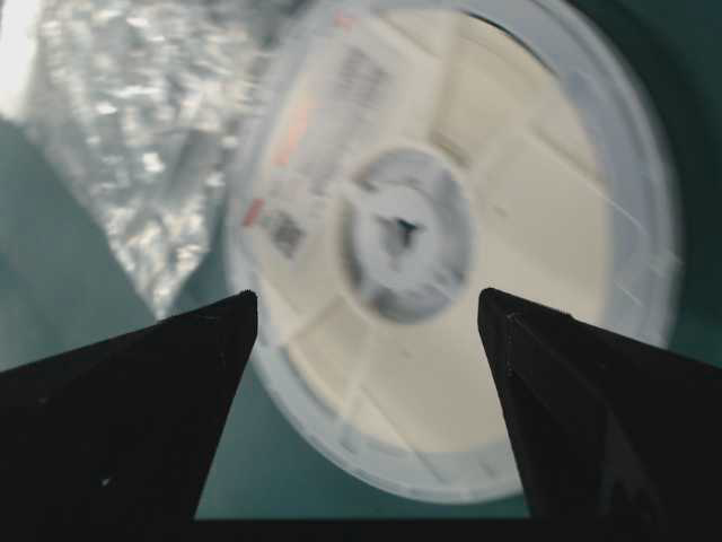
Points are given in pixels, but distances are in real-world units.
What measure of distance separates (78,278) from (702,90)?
32.6 cm

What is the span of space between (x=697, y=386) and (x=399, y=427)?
17.4 cm

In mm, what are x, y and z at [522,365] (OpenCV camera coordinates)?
(27, 13, 117)

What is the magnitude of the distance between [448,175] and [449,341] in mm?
54

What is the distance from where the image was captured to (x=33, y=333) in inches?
17.44

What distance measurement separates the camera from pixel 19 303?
45.1 cm

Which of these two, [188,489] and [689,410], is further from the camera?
[188,489]

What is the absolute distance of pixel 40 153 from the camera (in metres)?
0.417

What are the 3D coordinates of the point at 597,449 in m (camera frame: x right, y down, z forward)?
(0.028, 0.019, 0.085)

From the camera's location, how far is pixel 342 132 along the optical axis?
26.3 cm

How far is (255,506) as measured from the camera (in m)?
0.320

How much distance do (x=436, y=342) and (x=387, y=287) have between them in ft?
0.089

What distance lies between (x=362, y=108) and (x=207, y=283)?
0.118 metres

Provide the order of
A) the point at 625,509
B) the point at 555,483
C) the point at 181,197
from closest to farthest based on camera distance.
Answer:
the point at 625,509 < the point at 555,483 < the point at 181,197

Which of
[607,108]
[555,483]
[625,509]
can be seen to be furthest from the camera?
[607,108]

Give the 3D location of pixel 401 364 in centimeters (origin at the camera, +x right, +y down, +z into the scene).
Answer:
(1.6, 2.8, 25.4)

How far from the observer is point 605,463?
8.3 cm

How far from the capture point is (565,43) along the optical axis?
0.676 ft

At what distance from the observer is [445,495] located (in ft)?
0.795

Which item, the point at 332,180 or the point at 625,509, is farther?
the point at 332,180

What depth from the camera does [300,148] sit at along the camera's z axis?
27.7cm

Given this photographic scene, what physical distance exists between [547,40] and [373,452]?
5.80 inches

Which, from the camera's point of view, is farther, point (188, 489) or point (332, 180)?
point (332, 180)
